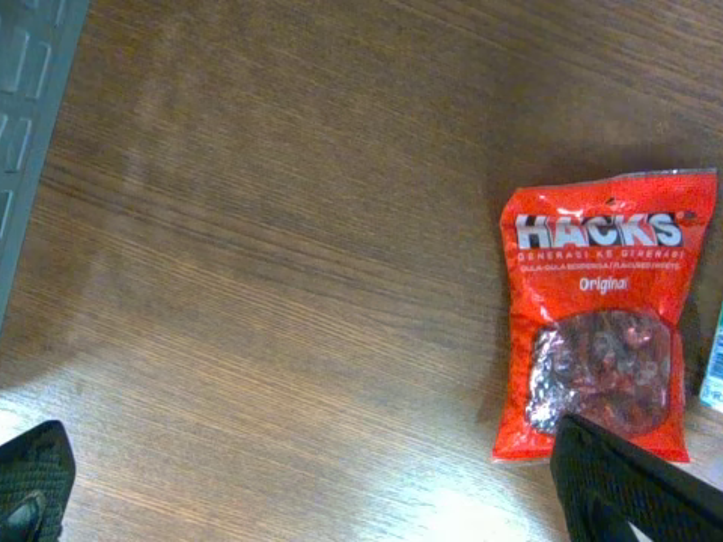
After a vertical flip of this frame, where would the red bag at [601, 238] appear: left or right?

Right

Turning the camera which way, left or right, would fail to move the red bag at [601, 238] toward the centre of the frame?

Left

